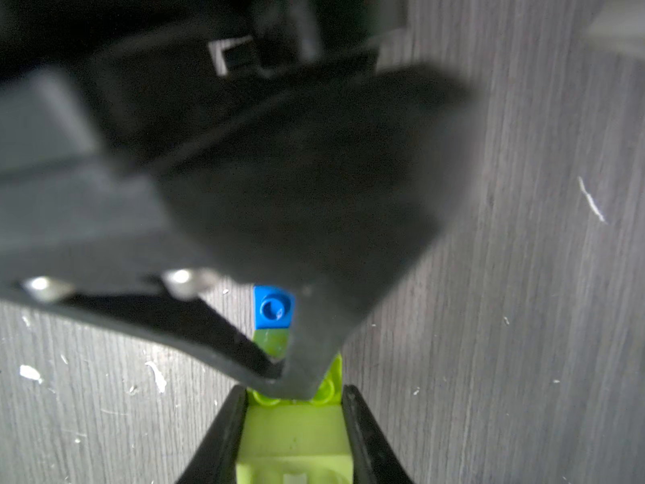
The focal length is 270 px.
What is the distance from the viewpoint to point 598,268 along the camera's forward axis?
134mm

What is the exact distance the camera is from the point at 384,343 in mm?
131

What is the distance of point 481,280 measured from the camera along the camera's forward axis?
0.130 m

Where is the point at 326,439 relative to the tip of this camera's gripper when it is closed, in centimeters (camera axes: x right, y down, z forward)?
(0.7, 0.1, -1.9)

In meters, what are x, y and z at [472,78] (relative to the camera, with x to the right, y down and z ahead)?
(0.061, -0.062, 0.116)

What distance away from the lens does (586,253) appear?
0.436 feet

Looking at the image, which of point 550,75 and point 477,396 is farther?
point 477,396

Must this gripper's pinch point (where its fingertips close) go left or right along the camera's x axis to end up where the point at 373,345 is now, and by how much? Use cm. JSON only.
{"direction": "right", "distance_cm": 3.0}

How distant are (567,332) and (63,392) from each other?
0.808 feet

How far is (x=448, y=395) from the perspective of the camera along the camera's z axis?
0.454 feet

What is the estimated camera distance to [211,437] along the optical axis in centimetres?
6.7

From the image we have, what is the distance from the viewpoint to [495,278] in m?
0.131

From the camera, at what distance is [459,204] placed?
0.124 metres

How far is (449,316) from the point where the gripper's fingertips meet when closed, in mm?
78

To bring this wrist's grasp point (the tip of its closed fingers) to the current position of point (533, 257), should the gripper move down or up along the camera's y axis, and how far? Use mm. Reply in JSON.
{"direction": "up", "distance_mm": 45}

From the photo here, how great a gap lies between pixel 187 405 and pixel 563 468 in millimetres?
197

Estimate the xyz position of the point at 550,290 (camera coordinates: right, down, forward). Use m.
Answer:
(0.106, 0.021, 0.134)

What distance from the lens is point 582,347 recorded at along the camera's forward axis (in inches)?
5.53

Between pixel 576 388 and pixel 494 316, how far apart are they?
0.058m

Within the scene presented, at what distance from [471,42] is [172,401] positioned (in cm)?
20.0

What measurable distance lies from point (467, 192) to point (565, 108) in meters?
0.050

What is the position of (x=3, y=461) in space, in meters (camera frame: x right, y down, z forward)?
(-0.164, 0.106, 0.126)

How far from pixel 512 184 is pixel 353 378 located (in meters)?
0.109
